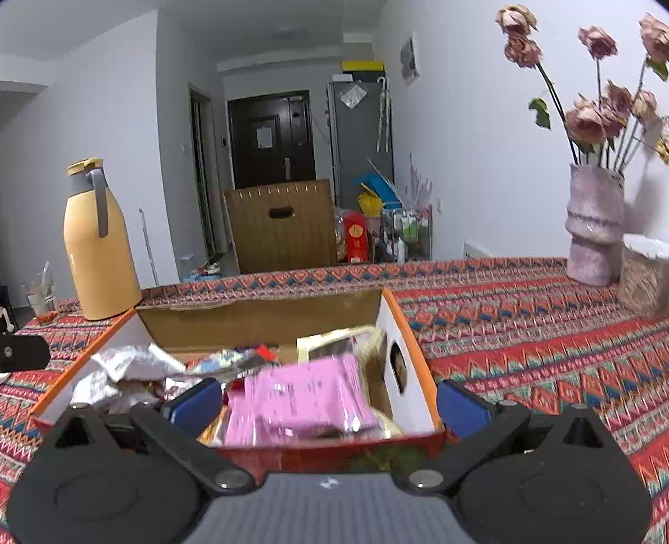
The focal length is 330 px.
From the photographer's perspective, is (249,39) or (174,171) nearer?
(174,171)

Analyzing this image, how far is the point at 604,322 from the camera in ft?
1.261

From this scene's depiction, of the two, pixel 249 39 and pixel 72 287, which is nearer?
pixel 72 287

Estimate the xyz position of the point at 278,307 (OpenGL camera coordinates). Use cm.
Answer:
(-6.5, -4.1, -38.1)

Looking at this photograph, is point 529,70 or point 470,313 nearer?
point 470,313

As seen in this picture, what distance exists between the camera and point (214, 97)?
3.776 metres

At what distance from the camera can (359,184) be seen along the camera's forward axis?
2.990 meters

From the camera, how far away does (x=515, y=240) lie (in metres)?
1.073

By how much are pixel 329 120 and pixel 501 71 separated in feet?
7.161

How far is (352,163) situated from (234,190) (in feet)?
6.586

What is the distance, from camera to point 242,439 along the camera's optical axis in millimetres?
205

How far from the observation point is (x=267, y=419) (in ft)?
0.673

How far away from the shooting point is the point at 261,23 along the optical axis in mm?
2896

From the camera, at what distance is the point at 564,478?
0.142 ft

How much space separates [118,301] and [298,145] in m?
4.472

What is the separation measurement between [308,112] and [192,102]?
5.885 ft

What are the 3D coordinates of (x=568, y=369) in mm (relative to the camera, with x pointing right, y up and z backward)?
(271, -105, -299)
